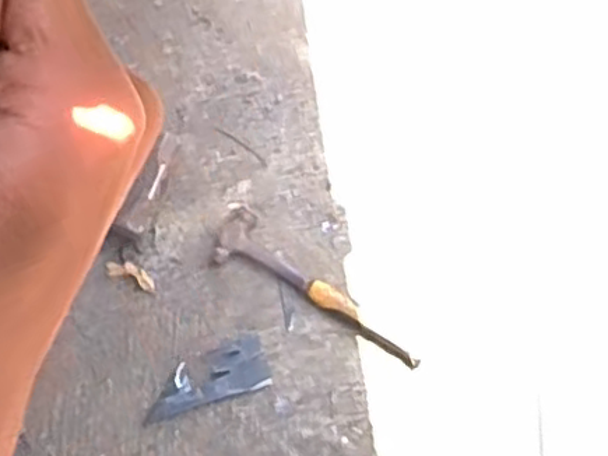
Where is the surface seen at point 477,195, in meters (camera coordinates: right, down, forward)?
(0.266, -0.050, 1.290)

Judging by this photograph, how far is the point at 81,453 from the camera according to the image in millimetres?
1117

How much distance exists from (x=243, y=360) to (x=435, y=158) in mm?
455

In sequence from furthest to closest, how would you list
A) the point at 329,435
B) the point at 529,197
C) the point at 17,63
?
the point at 529,197 > the point at 329,435 > the point at 17,63

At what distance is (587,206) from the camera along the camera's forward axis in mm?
1248

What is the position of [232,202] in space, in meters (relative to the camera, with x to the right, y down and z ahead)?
(-0.106, -0.038, 1.235)

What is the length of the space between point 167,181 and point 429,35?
0.52 meters

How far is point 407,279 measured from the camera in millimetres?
1244

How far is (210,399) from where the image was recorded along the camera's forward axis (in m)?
1.14

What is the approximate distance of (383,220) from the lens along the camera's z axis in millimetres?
1300

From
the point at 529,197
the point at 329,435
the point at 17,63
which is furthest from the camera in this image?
the point at 529,197

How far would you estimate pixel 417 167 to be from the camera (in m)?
1.34

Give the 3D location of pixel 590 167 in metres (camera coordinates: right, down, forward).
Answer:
(0.432, -0.092, 1.271)

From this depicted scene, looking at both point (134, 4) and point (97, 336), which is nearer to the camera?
point (97, 336)

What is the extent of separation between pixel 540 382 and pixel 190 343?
1.594ft

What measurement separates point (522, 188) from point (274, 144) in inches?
15.17

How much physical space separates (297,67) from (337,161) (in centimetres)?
16.5

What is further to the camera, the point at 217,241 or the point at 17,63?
the point at 217,241

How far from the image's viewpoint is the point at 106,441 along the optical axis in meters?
1.12

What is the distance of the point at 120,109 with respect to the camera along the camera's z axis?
0.539 feet

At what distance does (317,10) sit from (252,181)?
357 millimetres

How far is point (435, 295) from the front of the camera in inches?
48.26

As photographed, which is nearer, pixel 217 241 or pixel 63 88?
pixel 63 88
